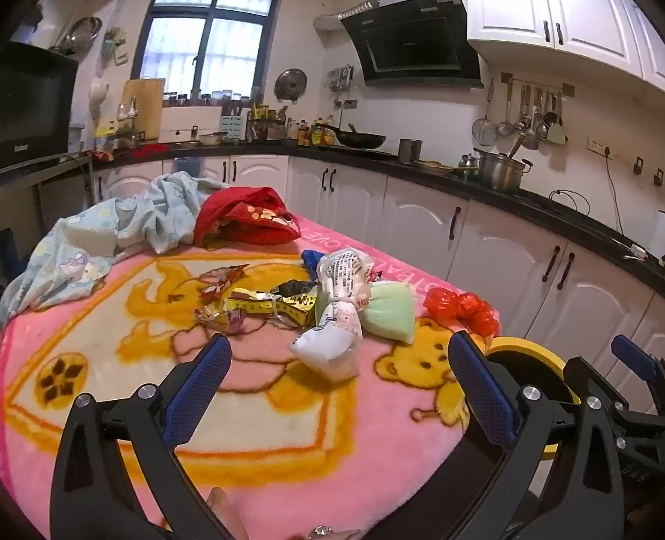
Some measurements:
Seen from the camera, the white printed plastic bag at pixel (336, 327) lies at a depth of ten inches.
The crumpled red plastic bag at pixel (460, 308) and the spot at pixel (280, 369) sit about eleven inches from each other.
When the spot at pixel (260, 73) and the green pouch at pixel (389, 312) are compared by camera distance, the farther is the spot at pixel (260, 73).
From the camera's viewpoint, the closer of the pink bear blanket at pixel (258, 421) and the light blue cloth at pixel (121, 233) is the pink bear blanket.
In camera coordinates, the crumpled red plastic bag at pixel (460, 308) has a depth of fourteen inches.
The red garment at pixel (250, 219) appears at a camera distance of twenty inches.
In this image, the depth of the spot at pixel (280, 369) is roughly eleven inches.
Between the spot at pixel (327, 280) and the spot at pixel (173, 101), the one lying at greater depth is the spot at pixel (173, 101).
